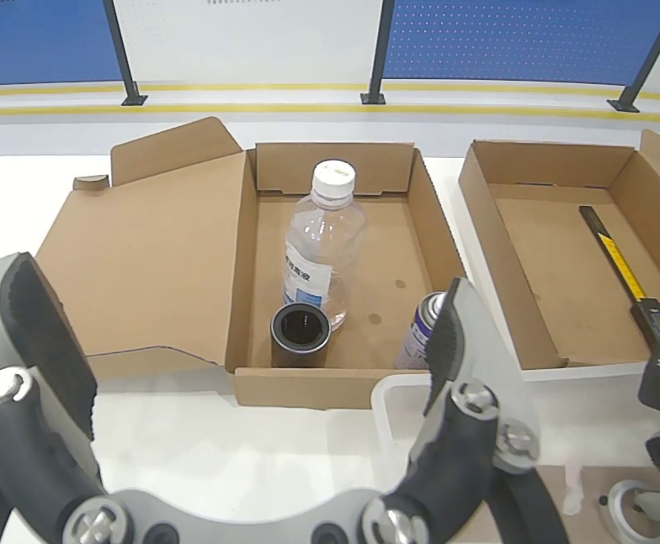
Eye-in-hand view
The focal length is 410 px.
Q: How much extra distance from the camera does the spot at (387, 171) have compared with the black cylinder seen at (299, 334)?
A) 13 cm
B) 19 cm
C) 38 cm
D) 26 cm
A: B)
Q: Which is farther from the spot the photo was taken from, the spot at (217, 282) or the spot at (525, 117)?
A) the spot at (217, 282)
B) the spot at (525, 117)
A: B)
Q: Which is farther out, the spot at (203, 294) or the spot at (505, 193)?
A) the spot at (505, 193)
B) the spot at (203, 294)
A: A)
Q: In this picture, how far from the camera is the spot at (381, 479)?
A) 63 cm
B) 18 cm
C) 117 cm
D) 34 cm
A: D)
Q: From the black cylinder seen at (299, 334), how far is the spot at (545, 157)?
A) 43 cm
B) 92 cm
A: A)
